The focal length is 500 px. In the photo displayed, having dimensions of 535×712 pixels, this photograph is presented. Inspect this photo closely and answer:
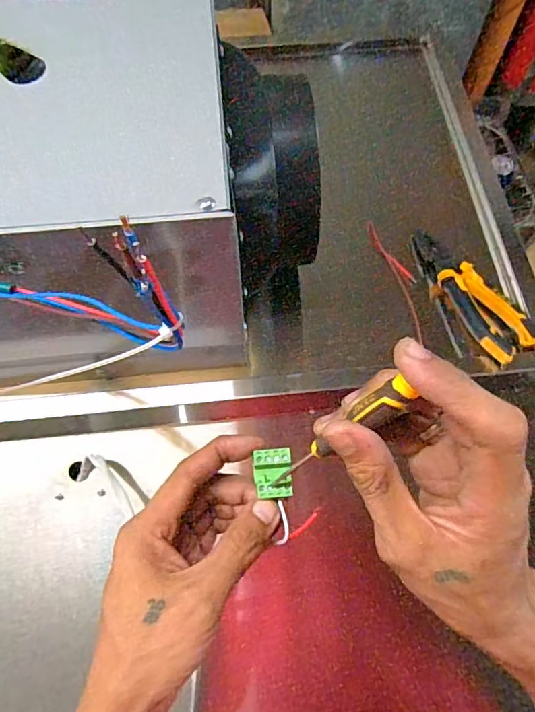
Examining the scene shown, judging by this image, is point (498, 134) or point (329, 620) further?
point (498, 134)

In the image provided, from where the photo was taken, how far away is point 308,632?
0.680m

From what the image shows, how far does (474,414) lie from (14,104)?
318 millimetres

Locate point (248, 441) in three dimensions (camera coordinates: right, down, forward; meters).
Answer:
(-0.012, 0.053, 0.307)

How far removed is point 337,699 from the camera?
2.139 feet

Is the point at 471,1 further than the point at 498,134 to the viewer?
No

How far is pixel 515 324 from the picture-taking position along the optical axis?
0.469 meters

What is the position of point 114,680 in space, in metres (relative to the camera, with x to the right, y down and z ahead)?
(-0.076, 0.162, 0.249)

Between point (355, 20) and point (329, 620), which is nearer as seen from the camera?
point (329, 620)

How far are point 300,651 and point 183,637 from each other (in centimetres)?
49.9

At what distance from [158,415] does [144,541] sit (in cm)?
27.7

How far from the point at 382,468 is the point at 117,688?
0.561ft

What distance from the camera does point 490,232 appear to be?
53.3 cm

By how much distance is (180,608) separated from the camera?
25.8 centimetres

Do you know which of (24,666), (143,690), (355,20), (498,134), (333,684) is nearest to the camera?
(143,690)

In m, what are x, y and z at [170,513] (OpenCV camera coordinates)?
(-0.056, 0.090, 0.285)

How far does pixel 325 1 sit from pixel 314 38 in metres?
0.064

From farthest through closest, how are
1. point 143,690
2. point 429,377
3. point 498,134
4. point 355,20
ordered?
point 498,134 → point 355,20 → point 143,690 → point 429,377

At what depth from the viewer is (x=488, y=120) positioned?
1295 mm

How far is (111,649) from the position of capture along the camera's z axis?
0.255m

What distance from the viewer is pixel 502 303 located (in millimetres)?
474

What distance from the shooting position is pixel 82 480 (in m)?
0.481

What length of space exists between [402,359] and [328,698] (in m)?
0.640
